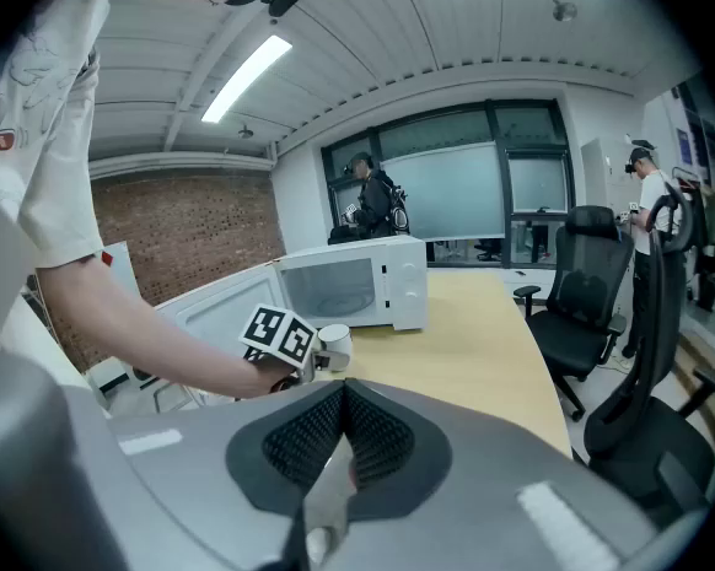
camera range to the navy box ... not in the image
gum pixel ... not found
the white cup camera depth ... 372 mm
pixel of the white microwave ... (353, 285)
